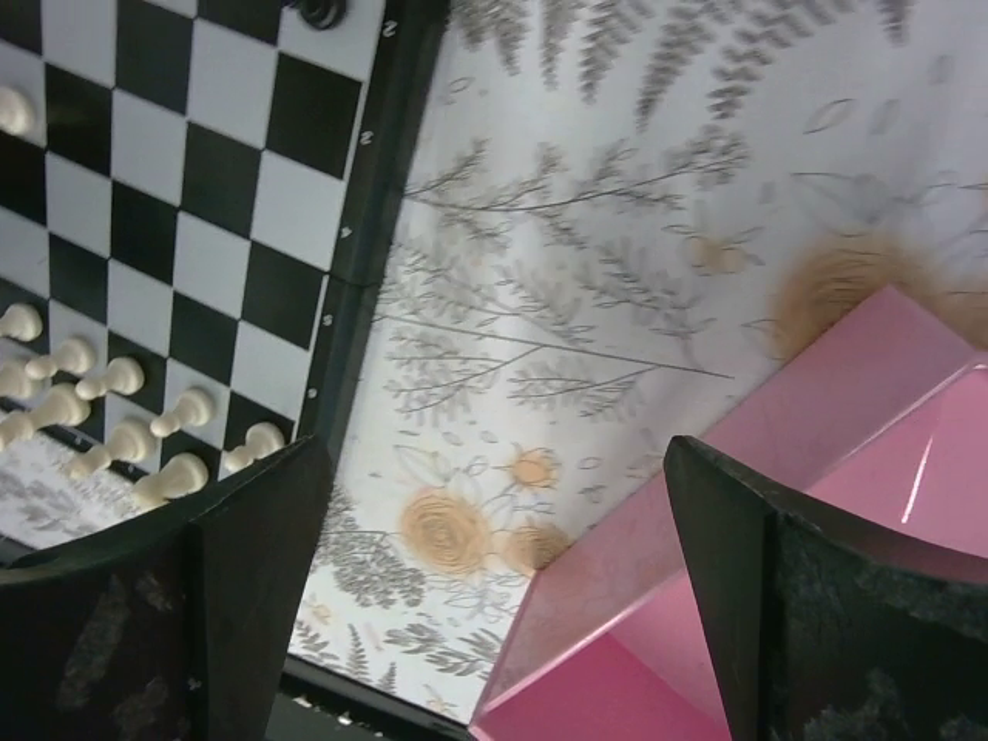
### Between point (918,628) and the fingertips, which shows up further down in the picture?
point (918,628)

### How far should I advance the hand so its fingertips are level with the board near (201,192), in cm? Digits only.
10.8

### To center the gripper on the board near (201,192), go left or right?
left

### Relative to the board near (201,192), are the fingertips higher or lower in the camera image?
lower

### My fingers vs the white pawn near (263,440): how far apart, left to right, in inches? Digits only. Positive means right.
-3.6

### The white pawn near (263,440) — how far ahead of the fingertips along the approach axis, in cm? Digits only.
5.4

